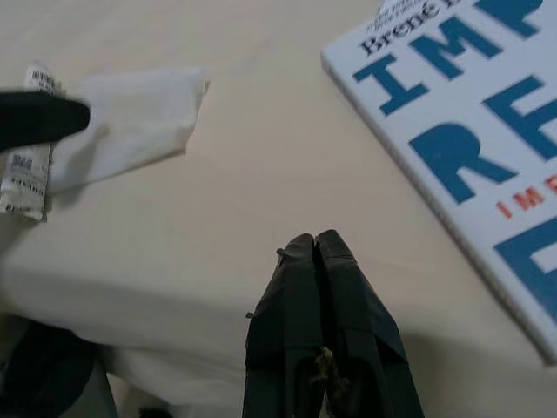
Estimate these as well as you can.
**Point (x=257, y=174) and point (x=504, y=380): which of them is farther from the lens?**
Point (x=257, y=174)

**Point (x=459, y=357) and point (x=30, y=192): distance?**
228 mm

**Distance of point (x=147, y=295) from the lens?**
169 mm

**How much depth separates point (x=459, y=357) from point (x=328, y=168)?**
40 mm

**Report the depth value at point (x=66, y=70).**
260 mm

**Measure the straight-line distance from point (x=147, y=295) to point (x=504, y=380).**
150 mm

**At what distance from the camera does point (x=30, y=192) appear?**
201 mm

